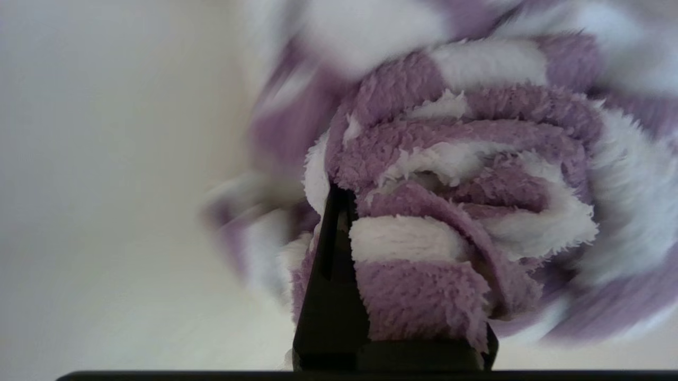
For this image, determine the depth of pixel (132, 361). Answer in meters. 0.179
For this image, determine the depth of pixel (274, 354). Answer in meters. 0.179
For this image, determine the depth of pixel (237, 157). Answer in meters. 0.156
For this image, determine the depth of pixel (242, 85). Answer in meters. 0.148
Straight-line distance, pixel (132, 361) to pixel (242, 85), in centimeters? 15.3
